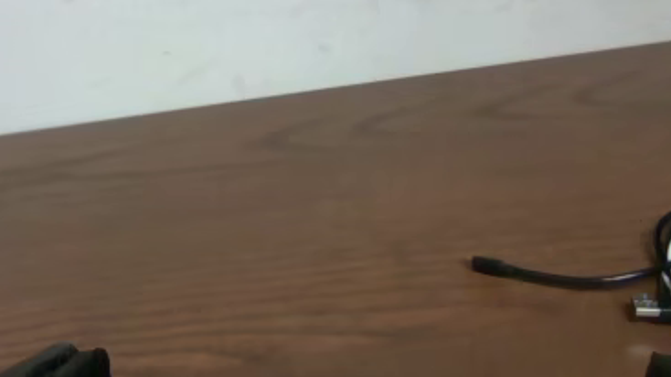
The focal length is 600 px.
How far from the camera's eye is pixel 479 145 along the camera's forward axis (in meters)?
0.483

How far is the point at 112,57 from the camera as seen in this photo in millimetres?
589

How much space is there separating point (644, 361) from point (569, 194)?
14.8 centimetres

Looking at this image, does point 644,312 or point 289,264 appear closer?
point 644,312

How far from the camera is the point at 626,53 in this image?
0.599 meters

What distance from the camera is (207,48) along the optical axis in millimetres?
590

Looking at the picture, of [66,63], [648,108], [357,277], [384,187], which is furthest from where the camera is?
[66,63]

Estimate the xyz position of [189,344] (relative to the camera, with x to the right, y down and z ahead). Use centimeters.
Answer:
(-8.1, 8.7, 34.1)

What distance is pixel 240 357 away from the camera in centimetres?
32.7

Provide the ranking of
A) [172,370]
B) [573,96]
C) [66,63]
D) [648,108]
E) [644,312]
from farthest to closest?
[66,63] > [573,96] > [648,108] > [172,370] > [644,312]

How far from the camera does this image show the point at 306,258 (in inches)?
15.36

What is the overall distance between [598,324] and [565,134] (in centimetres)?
21.3

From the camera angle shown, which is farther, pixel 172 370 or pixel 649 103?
pixel 649 103

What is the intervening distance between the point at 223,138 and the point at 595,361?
0.375m

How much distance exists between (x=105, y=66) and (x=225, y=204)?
23.5cm

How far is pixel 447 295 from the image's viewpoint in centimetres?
34.4

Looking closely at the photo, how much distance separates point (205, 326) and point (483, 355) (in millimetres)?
158

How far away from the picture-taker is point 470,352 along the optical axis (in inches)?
12.08

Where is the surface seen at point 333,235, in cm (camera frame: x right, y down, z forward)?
(0.0, 3.1, 40.7)

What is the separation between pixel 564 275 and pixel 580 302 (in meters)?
0.020

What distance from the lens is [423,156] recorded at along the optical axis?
0.478 m

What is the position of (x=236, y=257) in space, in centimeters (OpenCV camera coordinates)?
(-6.5, 4.5, 40.3)

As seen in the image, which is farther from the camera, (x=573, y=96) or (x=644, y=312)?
(x=573, y=96)
